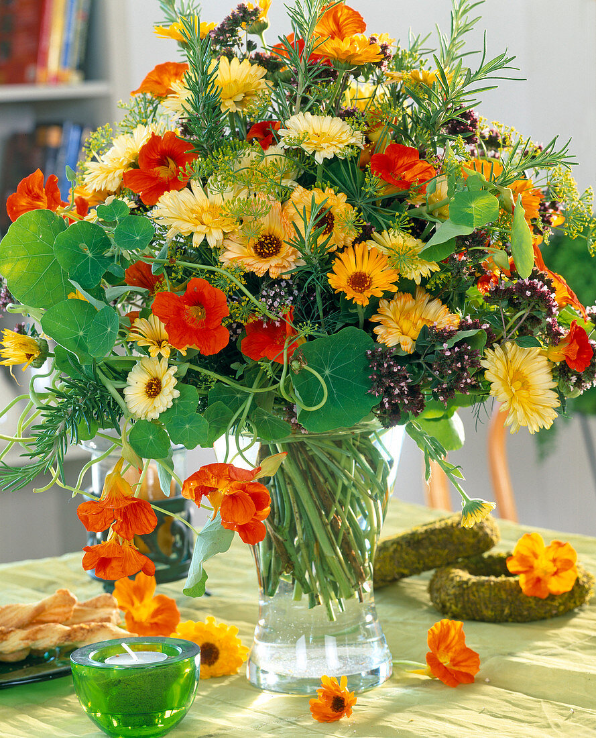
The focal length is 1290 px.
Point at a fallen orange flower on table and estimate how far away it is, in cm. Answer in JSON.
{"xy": [544, 566], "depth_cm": 121.4}
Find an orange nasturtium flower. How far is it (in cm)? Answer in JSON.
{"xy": [232, 497], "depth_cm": 87.6}
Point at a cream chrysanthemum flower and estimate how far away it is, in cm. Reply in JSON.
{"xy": [521, 385], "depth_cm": 94.0}
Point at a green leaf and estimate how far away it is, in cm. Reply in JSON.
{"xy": [337, 379], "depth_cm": 94.6}
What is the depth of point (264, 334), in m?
0.941
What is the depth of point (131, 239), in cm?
90.2
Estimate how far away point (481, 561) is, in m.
1.339
